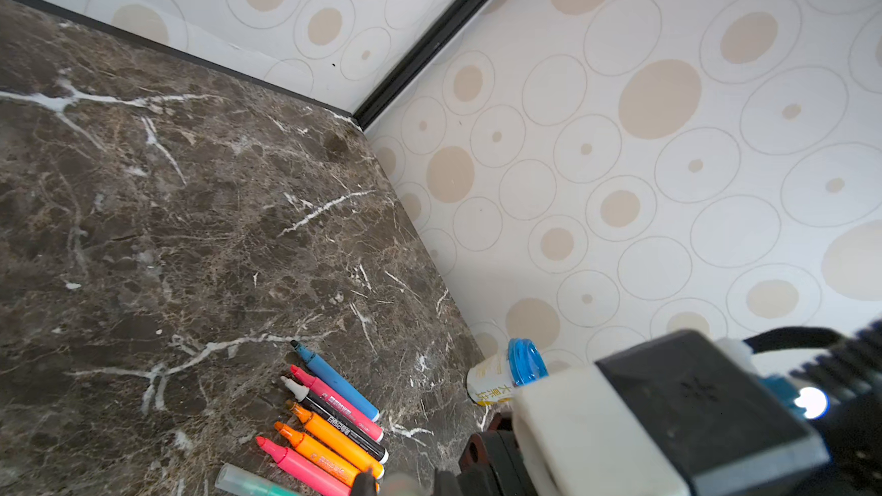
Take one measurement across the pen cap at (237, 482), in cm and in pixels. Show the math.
Physical size: about 3.8 cm
Edge pixels: (218, 474), (267, 494)
Size in pixels = sqrt((267 - 218)^2 + (494 - 474)^2) = 53 px
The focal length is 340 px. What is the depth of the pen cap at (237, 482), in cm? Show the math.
Distance = focal length * physical size / size in pixels = 340 * 3.8 / 53 = 24.4 cm
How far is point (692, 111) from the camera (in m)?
0.52
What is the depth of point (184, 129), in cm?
35.3
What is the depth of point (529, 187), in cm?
64.5
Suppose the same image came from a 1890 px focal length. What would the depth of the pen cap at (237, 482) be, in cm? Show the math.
Distance = focal length * physical size / size in pixels = 1890 * 3.8 / 53 = 135.5 cm
